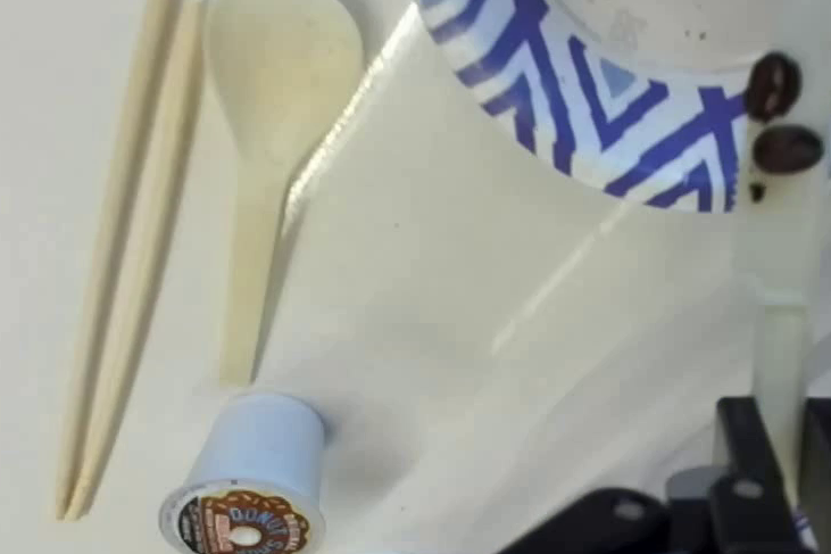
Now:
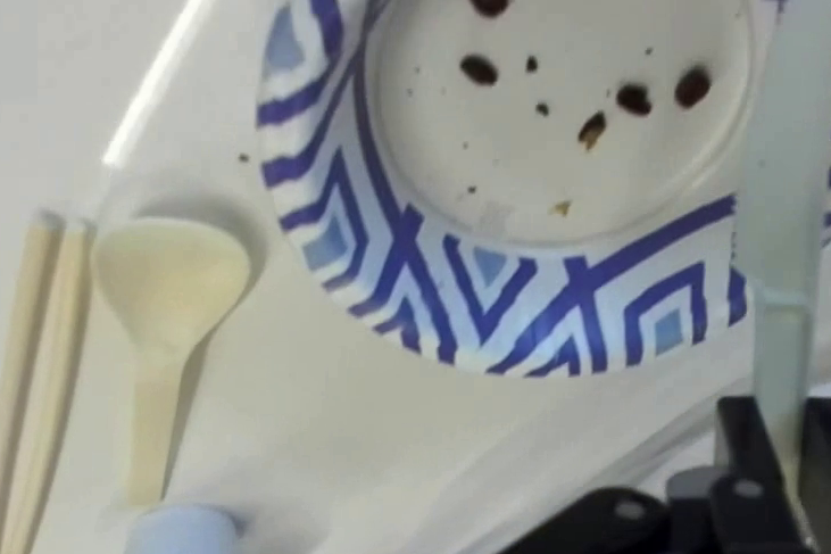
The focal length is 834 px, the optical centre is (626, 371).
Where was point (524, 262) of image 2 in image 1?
[655, 84]
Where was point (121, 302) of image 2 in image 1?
[229, 91]
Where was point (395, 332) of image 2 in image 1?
[508, 114]
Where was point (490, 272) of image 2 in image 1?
[617, 86]
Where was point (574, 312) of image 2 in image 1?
[708, 138]
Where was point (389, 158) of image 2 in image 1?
out of view
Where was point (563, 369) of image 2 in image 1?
[692, 196]
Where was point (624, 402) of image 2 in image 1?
[751, 318]
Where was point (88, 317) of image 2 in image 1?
[197, 121]
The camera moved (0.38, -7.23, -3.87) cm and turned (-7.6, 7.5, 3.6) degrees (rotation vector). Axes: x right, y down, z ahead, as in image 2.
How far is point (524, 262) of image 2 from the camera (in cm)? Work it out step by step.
In image 1: (655, 84)
Lens distortion: small
Without the rotation = (655, 84) rotated by (7.6, -7.5, -3.6) degrees = (521, -46)
Disparity in y = -46 − 262 = -308 px
Pixels from centre = -46 − 371 = -417 px
Depth = (focal length × move down − pixels from centre × move ahead) ÷ disparity = (834 × (-7.23) − (-417) × (-3.87)) ÷ (-308) = (-6029.82 − 1613.79) ÷ (-308) = -7643.61 ÷ (-308) = 24.8 cm
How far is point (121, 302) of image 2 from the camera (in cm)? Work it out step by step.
In image 1: (229, 91)
Lens distortion: small
Without the rotation = (229, 91) rotated by (7.6, -7.5, -3.6) degrees = (33, -34)
Disparity in y = -34 − 302 = -336 px
Pixels from centre = -34 − 371 = -405 px
Depth = (focal length × move down − pixels from centre × move ahead) ÷ disparity = (834 × (-7.23) − (-405) × (-3.87)) ÷ (-336) = (-6029.82 − 1567.35) ÷ (-336) = -7597.17 ÷ (-336) = 22.6 cm
